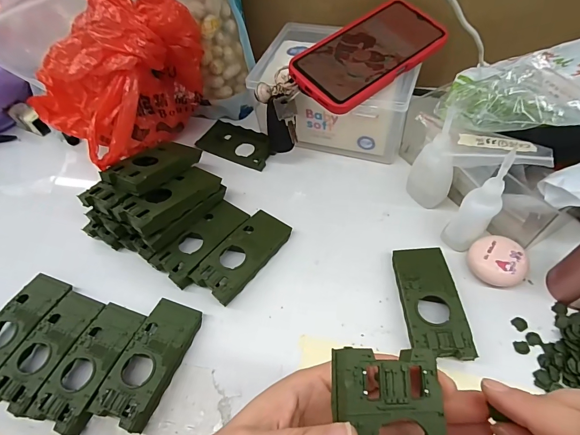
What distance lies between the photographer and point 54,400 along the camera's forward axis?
0.885 feet

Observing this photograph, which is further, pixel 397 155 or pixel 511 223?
pixel 397 155

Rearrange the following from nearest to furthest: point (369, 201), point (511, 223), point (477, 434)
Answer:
point (477, 434) → point (511, 223) → point (369, 201)

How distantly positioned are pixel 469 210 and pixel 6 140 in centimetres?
61.5

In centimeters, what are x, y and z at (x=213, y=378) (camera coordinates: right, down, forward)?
(-6.6, 13.9, 28.7)

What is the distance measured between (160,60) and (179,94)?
0.209ft

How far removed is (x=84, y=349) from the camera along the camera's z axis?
0.30 meters

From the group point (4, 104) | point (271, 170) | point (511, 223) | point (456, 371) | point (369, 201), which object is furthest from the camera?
point (4, 104)

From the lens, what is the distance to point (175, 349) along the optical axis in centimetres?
28.8

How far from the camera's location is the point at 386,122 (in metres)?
0.37

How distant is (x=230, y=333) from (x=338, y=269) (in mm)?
120

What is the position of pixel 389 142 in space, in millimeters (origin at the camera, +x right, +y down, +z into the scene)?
(113, -84, 396)

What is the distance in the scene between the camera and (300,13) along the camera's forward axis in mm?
451

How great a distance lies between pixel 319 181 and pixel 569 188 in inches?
9.07

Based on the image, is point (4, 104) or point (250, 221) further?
point (4, 104)

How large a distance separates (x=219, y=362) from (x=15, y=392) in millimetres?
169

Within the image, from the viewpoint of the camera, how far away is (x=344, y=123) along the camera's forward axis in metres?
0.39

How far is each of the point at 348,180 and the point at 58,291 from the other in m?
0.33

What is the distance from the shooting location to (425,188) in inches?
13.93

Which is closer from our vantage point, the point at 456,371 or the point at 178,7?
the point at 456,371

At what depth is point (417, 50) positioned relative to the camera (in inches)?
14.54

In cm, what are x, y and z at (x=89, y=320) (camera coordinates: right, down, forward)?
(-18.9, 9.7, 31.6)

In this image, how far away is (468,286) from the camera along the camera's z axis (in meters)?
0.32
